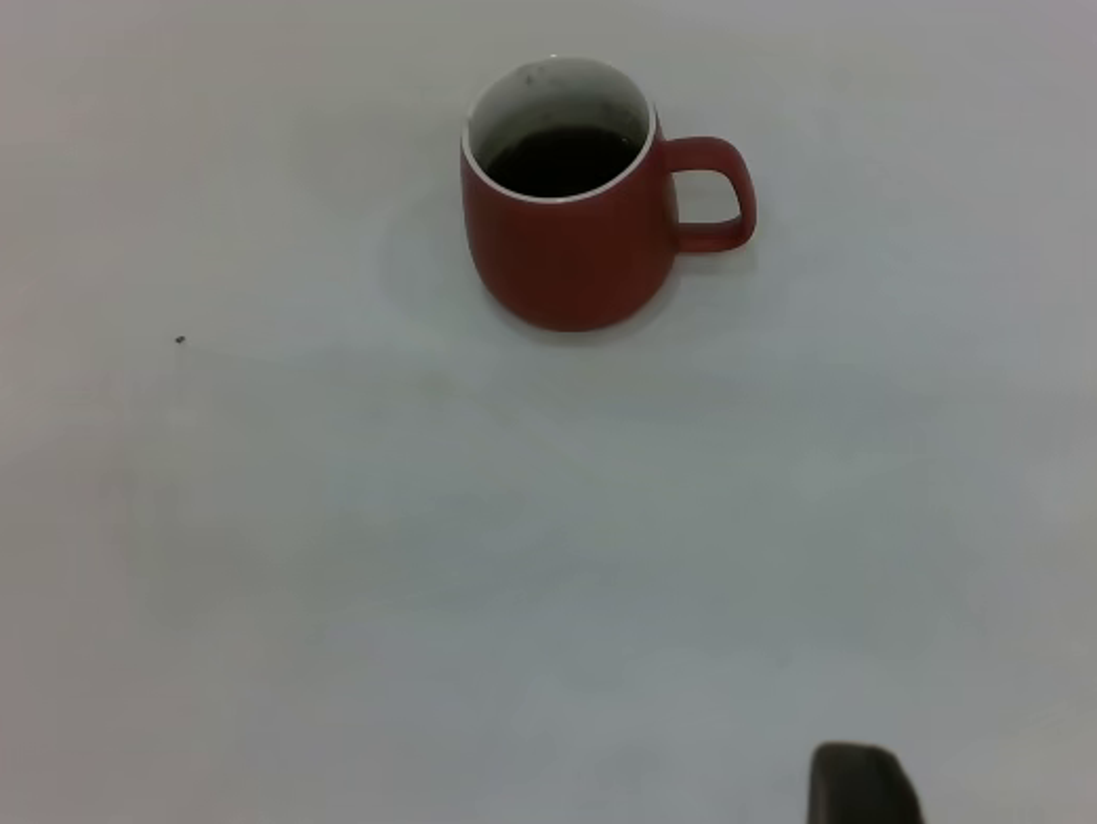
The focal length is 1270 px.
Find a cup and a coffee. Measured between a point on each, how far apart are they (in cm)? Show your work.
Cup: at (574, 259), depth ≈ 53.0 cm
Coffee: at (560, 160), depth ≈ 56.5 cm
Gap in the image plane ≈ 5.0 cm
Depth gap = 56.5 - 53.0 = 3.5 cm
Straight-line distance = √(gap in the image plane² + depth gap²) = √(5.0² + 3.5²) = 6.1 cm
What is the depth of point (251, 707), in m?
0.499
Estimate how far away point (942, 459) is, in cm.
53.5
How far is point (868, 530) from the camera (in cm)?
52.1
